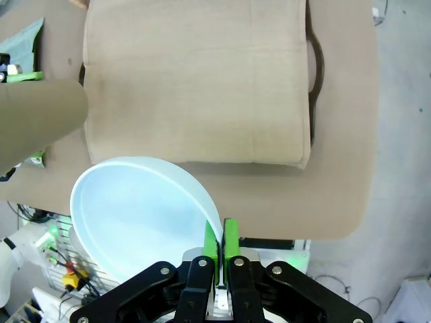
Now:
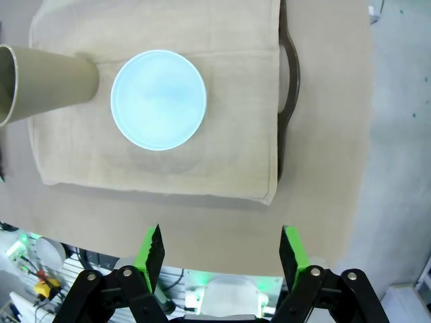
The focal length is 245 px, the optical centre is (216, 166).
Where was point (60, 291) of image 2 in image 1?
[89, 282]
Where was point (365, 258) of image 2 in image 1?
[382, 248]
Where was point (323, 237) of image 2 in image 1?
[347, 200]
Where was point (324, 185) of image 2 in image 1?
[346, 152]
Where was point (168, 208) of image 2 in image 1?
[216, 178]
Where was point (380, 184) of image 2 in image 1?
[392, 177]
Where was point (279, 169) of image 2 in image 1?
[311, 137]
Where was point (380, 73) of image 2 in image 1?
[387, 71]
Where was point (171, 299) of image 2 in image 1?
hidden
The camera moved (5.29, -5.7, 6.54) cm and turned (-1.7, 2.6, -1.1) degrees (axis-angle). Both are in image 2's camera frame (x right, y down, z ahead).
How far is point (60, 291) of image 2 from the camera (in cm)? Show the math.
Match in image 1: (89, 282)
Lens distortion: too large to triangulate
Depth ≈ 68.8 cm
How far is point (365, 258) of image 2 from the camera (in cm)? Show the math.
Match in image 1: (382, 248)
Lens distortion: too large to triangulate
Depth ≈ 129.9 cm
